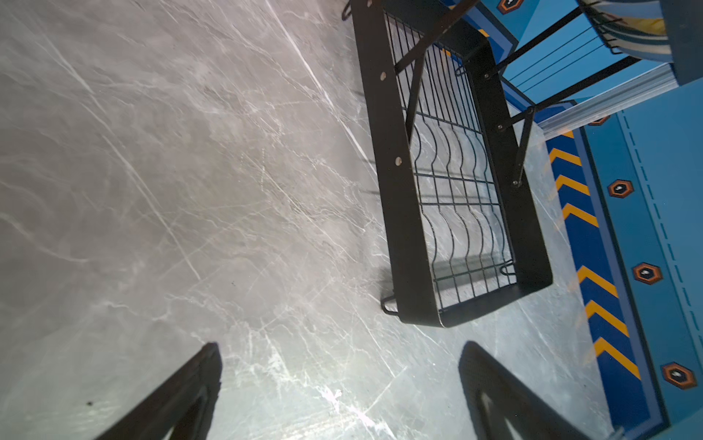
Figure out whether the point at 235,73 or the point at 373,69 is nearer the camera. The point at 235,73
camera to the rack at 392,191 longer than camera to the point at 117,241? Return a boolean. True
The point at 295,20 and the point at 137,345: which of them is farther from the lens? The point at 295,20
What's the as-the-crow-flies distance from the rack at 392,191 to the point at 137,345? 23.7 cm
